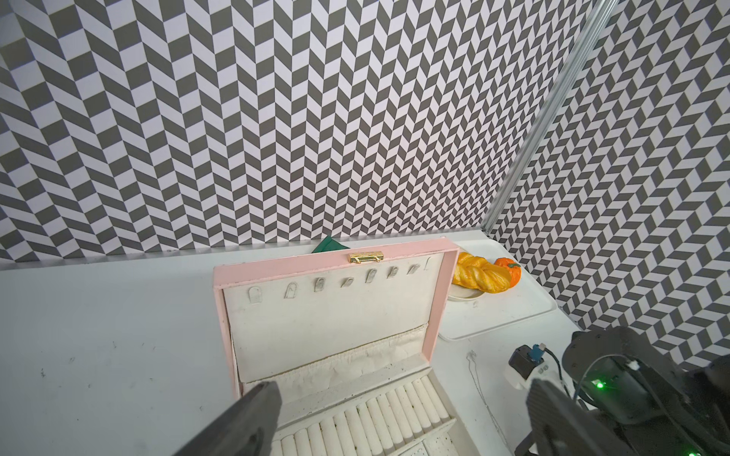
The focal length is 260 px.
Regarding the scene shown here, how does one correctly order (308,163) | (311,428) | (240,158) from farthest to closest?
(308,163) → (240,158) → (311,428)

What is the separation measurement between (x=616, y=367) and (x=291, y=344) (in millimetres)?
308

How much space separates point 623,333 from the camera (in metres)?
0.246

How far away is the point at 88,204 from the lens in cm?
39.1

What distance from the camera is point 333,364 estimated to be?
30.5 centimetres

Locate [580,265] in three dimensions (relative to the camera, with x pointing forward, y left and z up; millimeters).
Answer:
(656, -499, -51)

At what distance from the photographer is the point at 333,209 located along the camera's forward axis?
58.5 cm

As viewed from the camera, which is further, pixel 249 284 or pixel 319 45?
pixel 319 45

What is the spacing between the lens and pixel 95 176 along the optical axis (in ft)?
1.226

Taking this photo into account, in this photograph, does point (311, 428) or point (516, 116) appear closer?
point (311, 428)

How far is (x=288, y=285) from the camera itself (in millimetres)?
226

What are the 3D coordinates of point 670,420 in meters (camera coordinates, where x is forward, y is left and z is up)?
(0.217, -0.245, -0.142)

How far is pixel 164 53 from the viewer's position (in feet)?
1.083

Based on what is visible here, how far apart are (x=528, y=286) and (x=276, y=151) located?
677 millimetres

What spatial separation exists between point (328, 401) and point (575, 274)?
26.73 inches

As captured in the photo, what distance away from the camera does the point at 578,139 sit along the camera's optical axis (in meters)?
0.638

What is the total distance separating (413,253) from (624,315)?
2.042 ft

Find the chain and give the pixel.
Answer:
(476,379)
